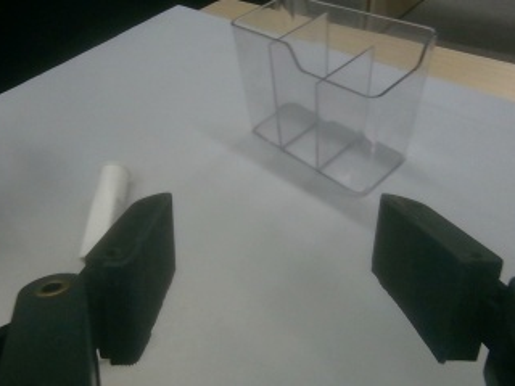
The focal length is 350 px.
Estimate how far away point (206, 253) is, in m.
0.248
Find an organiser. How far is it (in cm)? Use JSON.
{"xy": [333, 60], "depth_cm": 27.7}
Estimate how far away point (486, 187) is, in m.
0.248
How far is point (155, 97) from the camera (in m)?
0.399
